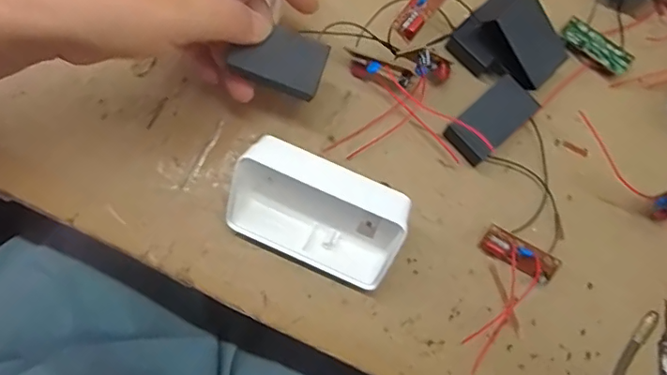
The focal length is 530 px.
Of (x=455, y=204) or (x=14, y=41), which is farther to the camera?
(x=455, y=204)

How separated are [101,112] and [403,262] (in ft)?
0.648

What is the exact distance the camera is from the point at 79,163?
1.015 feet

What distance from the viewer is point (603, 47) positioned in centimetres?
31.4

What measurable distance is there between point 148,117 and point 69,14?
0.106 metres

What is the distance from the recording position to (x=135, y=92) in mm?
316

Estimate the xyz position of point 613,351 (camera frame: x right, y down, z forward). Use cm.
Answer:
(15.6, 9.1, 29.2)

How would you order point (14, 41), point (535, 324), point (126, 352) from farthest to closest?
point (126, 352), point (535, 324), point (14, 41)

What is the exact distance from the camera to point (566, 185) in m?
0.308

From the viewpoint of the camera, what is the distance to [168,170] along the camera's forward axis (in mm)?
306

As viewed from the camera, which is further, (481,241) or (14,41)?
(481,241)

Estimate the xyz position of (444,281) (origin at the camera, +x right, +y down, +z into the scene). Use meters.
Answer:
(0.063, 0.054, 0.299)

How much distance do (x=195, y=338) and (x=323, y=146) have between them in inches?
11.02

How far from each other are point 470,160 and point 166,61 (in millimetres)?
191

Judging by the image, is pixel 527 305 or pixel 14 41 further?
pixel 527 305

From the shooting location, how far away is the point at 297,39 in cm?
27.3

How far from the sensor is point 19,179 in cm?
30.7

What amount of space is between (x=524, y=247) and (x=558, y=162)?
0.059m

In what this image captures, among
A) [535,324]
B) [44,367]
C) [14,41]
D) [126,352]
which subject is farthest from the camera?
[126,352]

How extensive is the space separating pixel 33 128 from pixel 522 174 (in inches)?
11.34

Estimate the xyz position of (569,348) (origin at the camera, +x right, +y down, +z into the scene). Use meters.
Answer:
(0.132, 0.090, 0.292)

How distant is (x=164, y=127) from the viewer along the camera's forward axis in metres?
0.312

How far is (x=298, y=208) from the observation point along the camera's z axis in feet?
0.988
